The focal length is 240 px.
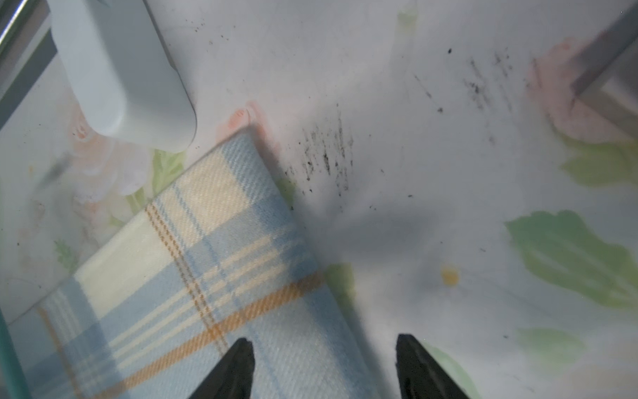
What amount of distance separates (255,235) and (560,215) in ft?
0.45

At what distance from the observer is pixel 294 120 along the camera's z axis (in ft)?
0.45

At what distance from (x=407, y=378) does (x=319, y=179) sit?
0.09 metres

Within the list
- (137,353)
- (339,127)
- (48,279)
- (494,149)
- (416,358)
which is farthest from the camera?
(48,279)

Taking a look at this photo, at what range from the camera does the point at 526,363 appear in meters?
0.10

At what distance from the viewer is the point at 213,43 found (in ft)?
0.50

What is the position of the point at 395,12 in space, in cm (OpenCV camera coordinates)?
(3.7, -8.4, 11.9)

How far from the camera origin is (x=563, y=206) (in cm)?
9.7

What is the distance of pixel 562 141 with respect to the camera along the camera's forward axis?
9.8 cm

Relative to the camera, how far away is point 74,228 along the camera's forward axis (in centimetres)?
20.3

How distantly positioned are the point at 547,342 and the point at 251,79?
0.624 ft

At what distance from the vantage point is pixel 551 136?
0.325 ft

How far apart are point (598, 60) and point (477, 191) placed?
0.202ft

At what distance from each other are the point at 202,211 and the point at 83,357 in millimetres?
160

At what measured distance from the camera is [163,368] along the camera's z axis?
5.90 inches

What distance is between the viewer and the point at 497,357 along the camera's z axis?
104 millimetres

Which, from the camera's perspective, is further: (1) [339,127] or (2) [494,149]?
(1) [339,127]

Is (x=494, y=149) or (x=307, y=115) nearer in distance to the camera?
(x=494, y=149)

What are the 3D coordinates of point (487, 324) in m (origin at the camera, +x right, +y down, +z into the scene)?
(0.076, 0.053, 0.105)

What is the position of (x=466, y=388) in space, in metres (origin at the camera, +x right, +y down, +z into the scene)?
(0.069, 0.083, 0.108)

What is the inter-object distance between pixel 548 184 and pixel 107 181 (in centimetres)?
27.8

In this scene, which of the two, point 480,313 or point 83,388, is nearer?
point 480,313

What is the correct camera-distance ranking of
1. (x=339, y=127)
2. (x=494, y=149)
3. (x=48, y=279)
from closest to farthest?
(x=494, y=149) < (x=339, y=127) < (x=48, y=279)
